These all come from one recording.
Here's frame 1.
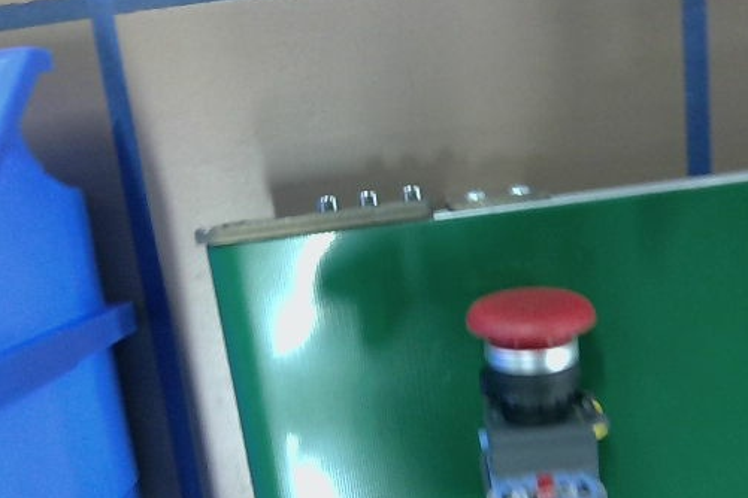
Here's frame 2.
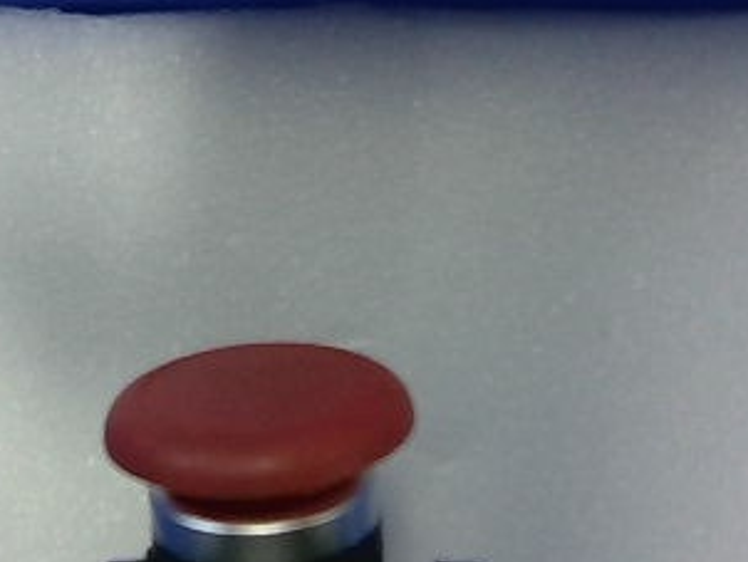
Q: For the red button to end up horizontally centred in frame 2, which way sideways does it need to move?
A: Right.
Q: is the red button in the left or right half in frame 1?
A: Right.
